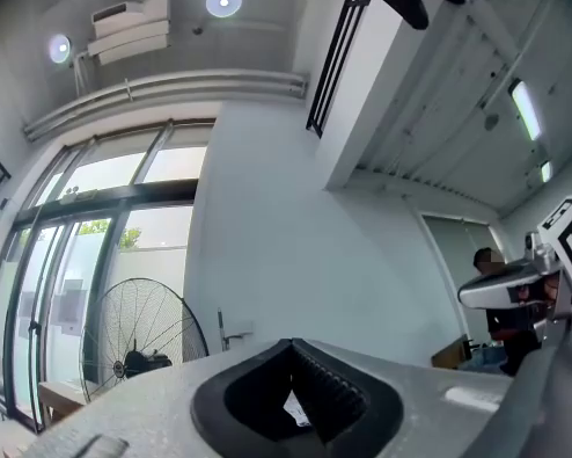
Input: For this image, is the camera closer to the spot at [222, 129] or not, when compared with the spot at [369, 261]? (Y/N)
Output: N
Input: For this image, is the camera closer to the spot at [155, 212] or not, when compared with the spot at [404, 177]? (Y/N)
Output: Y
Input: For this image, is the camera closer to the spot at [144, 357] or not, when compared with the spot at [408, 318]? (Y/N)
Output: Y
Input: How much is the distance from the spot at [222, 129] to the spot at [404, 177], in meters? No need to be exact.
Output: 2.5
Input: What's the z-distance of the spot at [221, 222] from the camera, in meters? No need to be exact.
Output: 1.3
Input: Estimate, in the real 3D scene, the distance from the spot at [155, 212] to the spot at [369, 261]. In meters, please. No need to be exact.
Output: 2.2
Input: Roughly how far is the spot at [408, 318] from the spot at [221, 222] in the actual scene, in meters? No need to be exact.
Output: 1.6
